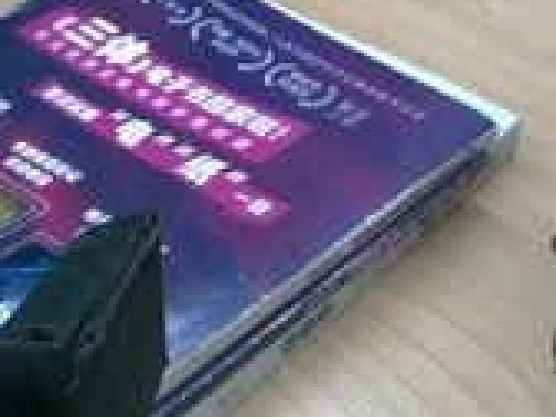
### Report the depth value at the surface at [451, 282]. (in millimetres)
212 millimetres

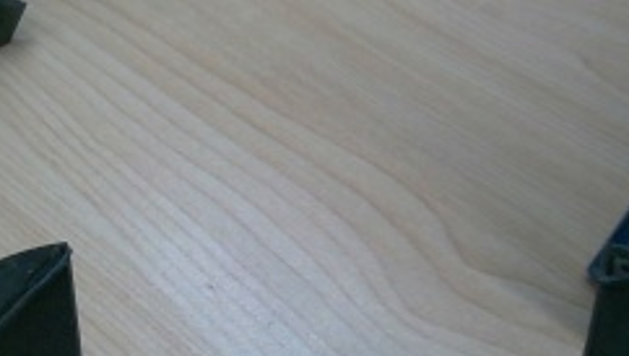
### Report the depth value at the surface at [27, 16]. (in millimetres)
279 millimetres

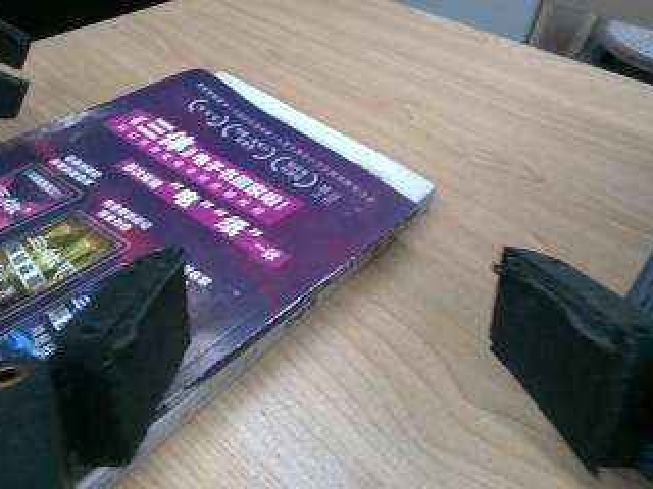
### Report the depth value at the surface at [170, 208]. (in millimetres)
209 millimetres

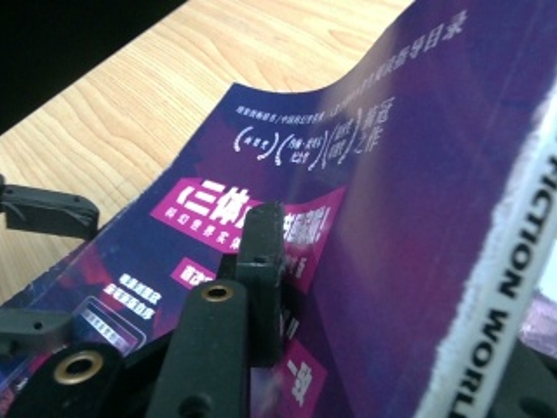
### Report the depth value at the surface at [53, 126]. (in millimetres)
306 millimetres

